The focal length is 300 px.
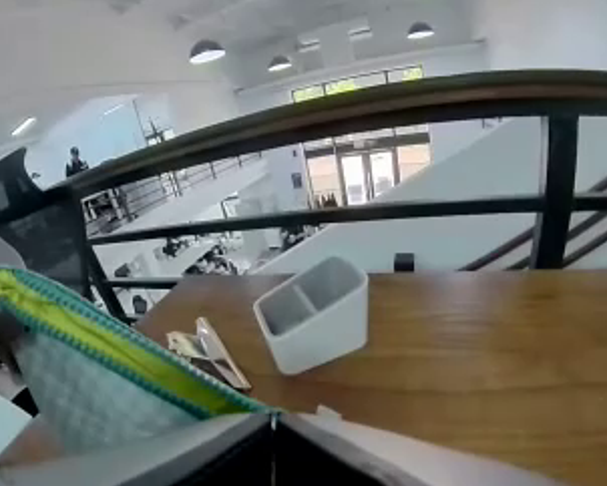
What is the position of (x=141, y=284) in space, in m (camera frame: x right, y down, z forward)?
(-0.574, 0.144, 0.972)

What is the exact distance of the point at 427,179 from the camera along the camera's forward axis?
1880 millimetres

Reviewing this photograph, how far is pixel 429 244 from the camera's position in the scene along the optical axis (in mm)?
2161

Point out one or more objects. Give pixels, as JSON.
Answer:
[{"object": "pouch", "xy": [101, 360]}]

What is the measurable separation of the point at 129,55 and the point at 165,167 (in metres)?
5.22

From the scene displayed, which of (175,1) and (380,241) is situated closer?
(380,241)

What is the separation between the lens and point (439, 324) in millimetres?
354

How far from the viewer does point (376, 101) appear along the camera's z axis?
1.657 ft

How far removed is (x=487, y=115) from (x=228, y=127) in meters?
0.49

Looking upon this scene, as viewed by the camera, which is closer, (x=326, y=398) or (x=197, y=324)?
(x=326, y=398)

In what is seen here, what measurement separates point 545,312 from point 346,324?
0.26 m

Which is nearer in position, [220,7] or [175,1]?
[175,1]

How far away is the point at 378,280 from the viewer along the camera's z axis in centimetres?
47.4

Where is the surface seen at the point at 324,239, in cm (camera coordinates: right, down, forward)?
(17.1, -2.6, 242.9)

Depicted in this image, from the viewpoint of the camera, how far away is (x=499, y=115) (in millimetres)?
459

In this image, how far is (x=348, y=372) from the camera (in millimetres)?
317

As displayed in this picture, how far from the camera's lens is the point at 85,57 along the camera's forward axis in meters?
3.46

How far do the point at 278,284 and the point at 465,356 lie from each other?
32.2 cm
